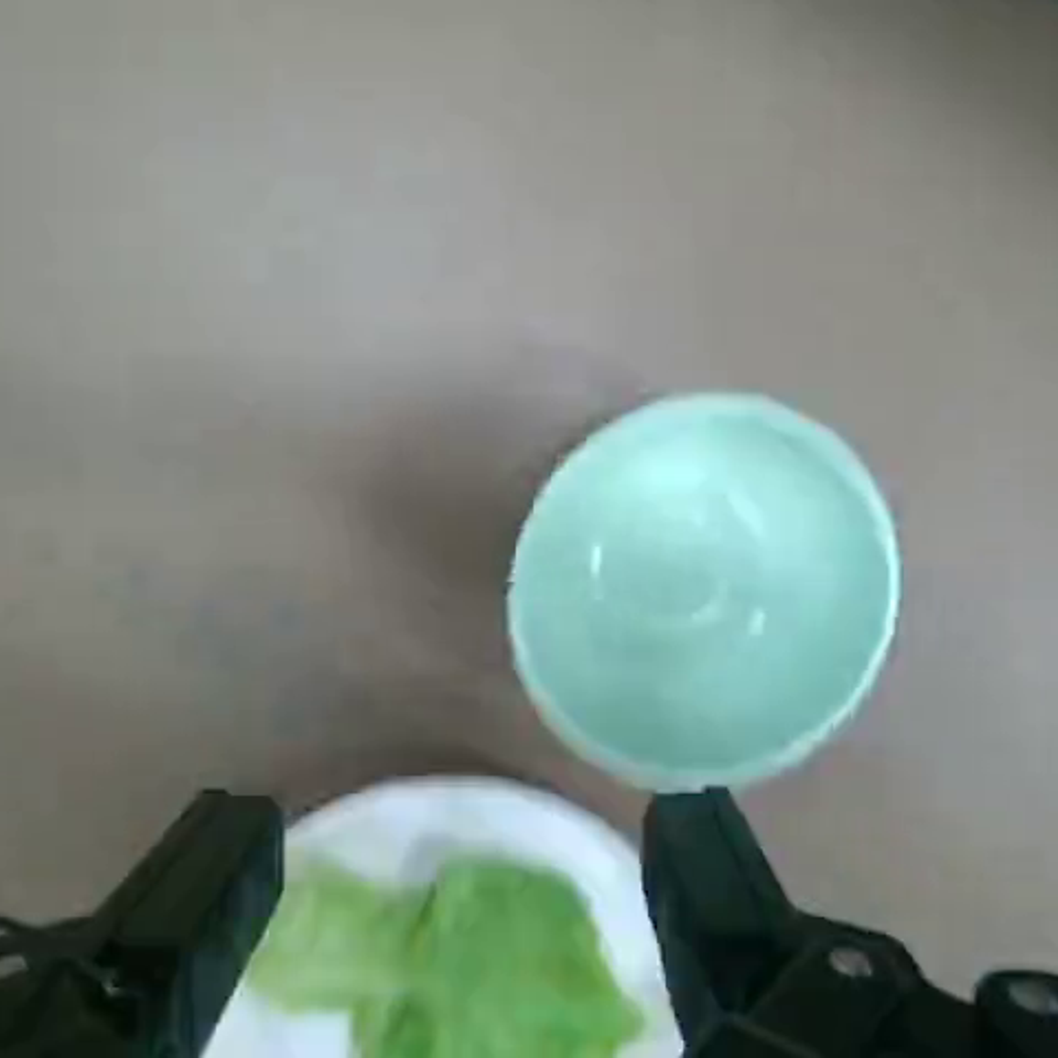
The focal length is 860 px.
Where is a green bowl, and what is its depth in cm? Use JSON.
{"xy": [704, 594], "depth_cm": 29.7}
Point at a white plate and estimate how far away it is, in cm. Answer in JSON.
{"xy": [391, 832], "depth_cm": 30.7}
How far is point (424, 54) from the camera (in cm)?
27.4
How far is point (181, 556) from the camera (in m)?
0.295
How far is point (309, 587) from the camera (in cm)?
30.0
